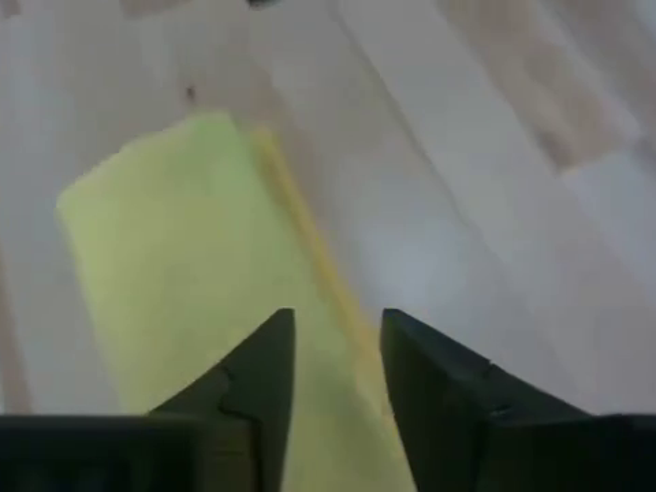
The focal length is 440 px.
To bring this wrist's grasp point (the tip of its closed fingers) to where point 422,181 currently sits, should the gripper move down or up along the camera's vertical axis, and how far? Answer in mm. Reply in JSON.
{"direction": "up", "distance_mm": 45}

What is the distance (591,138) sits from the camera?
0.190m

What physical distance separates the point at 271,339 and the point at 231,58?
150 mm

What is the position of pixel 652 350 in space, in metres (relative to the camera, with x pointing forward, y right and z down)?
(0.162, 0.112, 0.036)

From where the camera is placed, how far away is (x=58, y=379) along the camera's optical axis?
0.145 m

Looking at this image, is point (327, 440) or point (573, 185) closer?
point (327, 440)

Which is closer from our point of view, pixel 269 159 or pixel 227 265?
pixel 227 265

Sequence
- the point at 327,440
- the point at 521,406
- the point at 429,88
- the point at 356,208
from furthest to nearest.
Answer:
1. the point at 429,88
2. the point at 356,208
3. the point at 327,440
4. the point at 521,406

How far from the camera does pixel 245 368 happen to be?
7.1 cm

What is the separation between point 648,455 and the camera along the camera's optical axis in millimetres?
43

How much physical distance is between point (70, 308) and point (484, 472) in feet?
0.470

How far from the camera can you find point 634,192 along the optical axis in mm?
183

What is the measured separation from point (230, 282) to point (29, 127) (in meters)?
0.117

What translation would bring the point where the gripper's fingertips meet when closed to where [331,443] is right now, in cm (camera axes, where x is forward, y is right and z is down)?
(2.9, -0.2, 4.2)

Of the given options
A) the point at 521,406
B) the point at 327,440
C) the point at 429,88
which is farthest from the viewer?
the point at 429,88

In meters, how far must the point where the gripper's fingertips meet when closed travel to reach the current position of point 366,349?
0.050

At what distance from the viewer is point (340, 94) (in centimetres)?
19.0

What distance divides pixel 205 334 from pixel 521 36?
0.188 m

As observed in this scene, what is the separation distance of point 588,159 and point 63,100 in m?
0.219

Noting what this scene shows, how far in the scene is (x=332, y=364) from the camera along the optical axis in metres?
0.146

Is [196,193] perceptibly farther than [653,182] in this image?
No

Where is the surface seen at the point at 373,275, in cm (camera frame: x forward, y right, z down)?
(16.4, 1.6, 1.1)

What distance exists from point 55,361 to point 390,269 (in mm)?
122

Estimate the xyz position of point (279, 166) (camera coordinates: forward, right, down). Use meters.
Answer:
(0.177, -0.020, -0.032)

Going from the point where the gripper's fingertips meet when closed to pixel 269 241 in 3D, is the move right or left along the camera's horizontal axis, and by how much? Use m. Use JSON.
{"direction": "left", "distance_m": 0.022}

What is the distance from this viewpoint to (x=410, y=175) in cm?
17.9

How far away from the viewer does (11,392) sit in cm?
14.2
